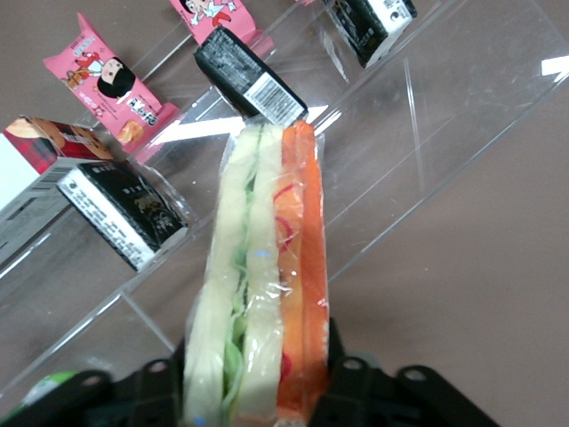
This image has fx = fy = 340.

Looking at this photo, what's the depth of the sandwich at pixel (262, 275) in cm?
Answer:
13.3 cm
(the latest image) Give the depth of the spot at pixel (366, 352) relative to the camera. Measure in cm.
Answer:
35.6 cm
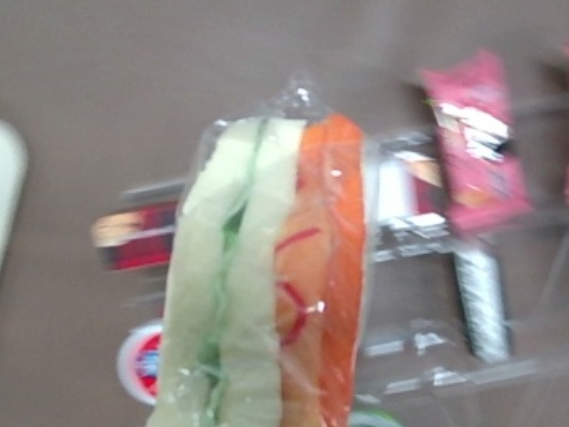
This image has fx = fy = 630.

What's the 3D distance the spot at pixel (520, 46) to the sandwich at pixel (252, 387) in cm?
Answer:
49.5 cm
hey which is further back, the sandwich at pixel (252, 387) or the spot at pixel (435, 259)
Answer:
The spot at pixel (435, 259)
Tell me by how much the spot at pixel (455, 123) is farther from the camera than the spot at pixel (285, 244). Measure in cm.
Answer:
34.3 cm
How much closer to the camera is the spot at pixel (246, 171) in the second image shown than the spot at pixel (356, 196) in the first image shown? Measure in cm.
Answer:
20.0 cm
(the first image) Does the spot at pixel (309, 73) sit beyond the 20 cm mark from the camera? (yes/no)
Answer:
Yes
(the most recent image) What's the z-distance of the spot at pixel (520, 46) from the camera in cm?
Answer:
53.7 cm
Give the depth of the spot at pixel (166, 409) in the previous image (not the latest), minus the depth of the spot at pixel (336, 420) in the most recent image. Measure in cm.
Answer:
-4.0 cm
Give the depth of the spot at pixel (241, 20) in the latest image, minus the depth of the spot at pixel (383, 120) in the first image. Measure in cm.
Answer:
20.7 cm
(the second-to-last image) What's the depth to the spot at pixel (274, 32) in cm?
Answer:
33.4 cm
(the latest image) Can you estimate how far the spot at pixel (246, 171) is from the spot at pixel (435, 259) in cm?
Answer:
42.6 cm
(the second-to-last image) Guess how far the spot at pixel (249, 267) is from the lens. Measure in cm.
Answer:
13.5 cm
